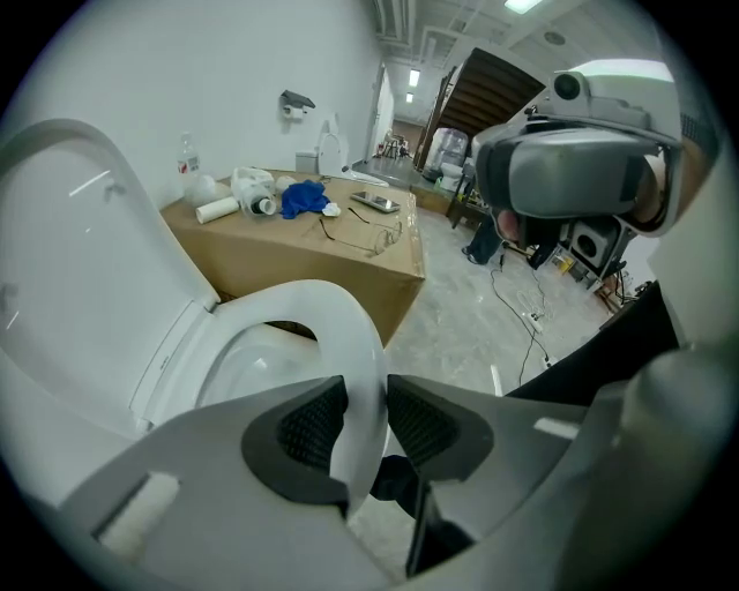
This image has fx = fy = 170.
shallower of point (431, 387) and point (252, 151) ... Point (431, 387).
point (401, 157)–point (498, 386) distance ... 5.854 m.
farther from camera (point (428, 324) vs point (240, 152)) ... Point (428, 324).
